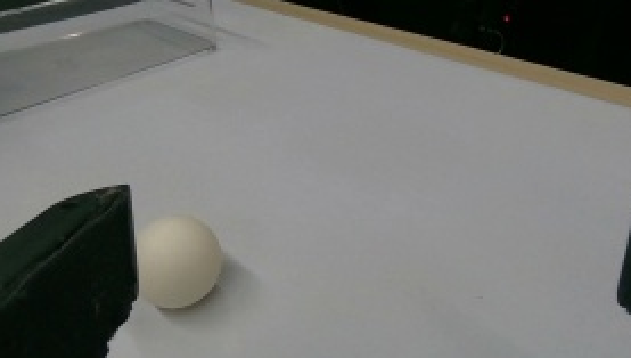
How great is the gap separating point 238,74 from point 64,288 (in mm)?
398

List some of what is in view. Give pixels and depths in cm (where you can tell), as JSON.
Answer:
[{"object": "clear bin", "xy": [26, 28]}, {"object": "ball", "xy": [178, 261], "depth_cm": 20.3}]

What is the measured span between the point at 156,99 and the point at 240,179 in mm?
149

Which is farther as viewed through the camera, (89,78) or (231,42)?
(231,42)

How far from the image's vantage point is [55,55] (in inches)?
16.06

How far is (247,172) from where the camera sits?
315 millimetres

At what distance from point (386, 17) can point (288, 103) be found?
115.2 cm

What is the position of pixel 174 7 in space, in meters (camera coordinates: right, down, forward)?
(-0.132, -0.160, 0.461)

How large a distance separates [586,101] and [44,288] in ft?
1.343

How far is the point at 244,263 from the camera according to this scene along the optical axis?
246mm

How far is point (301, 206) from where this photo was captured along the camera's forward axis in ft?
0.926

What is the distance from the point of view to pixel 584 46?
1.279 m

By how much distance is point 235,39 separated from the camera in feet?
1.738

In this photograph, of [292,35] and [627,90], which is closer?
[627,90]

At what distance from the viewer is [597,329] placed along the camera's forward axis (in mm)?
202

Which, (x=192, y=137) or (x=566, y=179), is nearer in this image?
(x=566, y=179)

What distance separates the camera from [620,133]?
33.6cm

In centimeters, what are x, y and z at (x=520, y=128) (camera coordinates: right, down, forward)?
(14.6, -3.6, 34.8)
